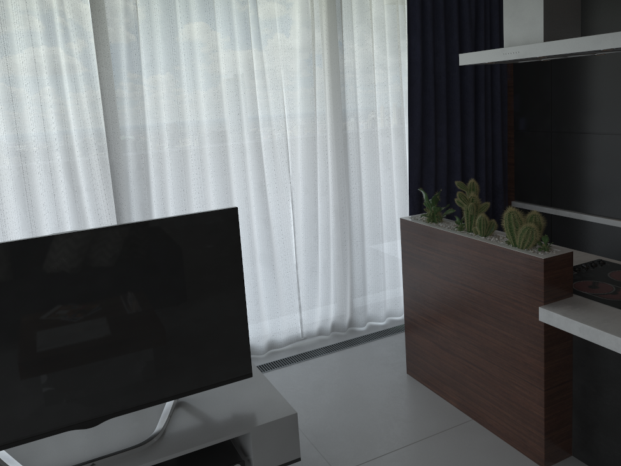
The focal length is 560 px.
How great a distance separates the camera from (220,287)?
2207 millimetres

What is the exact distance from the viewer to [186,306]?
2162 mm

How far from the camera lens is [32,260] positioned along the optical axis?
6.21 ft

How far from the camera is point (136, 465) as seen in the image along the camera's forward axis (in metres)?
1.98

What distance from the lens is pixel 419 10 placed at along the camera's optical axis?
3788 millimetres

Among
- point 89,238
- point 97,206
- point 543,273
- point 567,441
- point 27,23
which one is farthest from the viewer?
point 97,206

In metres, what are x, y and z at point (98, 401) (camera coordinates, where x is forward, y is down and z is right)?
(2.09, 0.60, -0.76)

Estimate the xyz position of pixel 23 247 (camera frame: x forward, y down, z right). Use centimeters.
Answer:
(188, 5, -94)

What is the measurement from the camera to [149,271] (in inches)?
81.6

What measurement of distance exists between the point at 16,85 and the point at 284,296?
205 centimetres

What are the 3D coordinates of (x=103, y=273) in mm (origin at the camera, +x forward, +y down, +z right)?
(2005, 141, -726)

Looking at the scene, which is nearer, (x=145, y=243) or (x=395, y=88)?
(x=145, y=243)

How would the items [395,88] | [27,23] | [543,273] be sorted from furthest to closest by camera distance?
[395,88] → [27,23] → [543,273]

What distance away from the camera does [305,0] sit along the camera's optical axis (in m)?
3.47

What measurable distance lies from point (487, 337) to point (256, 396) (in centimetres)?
116

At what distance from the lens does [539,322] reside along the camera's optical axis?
244 cm

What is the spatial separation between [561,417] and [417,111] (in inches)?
87.0

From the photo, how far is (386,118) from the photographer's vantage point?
393cm

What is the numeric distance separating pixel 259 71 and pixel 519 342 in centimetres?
215

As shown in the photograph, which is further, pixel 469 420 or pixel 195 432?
pixel 469 420

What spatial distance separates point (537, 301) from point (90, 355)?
1.79 metres

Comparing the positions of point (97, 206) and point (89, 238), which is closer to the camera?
point (89, 238)

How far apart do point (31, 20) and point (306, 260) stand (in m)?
2.19
